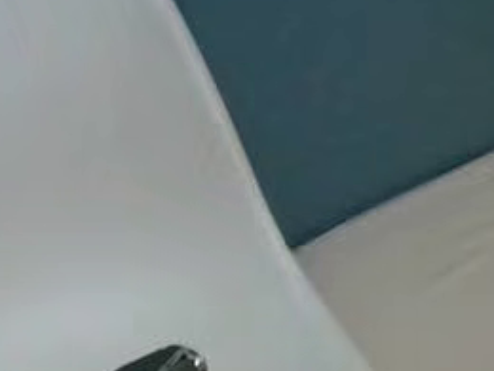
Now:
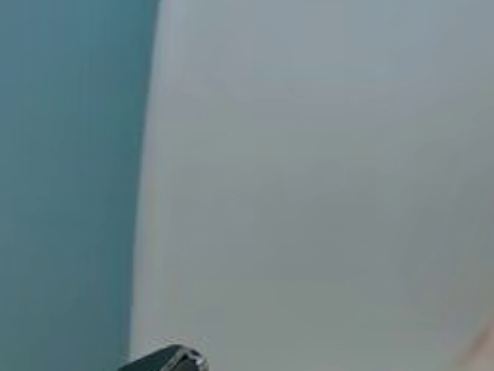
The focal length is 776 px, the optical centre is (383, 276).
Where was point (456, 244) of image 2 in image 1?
[60, 189]
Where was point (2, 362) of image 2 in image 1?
out of view
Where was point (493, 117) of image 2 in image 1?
[75, 105]
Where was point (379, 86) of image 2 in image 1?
out of view
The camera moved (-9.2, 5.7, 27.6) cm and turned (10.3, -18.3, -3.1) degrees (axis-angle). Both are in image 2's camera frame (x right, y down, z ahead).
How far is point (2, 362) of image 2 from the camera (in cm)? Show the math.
Match in image 1: out of view, so can't triangulate
Depth by eye ≈ 47.1 cm
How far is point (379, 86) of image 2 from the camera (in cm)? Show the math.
Match in image 1: out of view, so can't triangulate
Depth by eye ≈ 39.5 cm
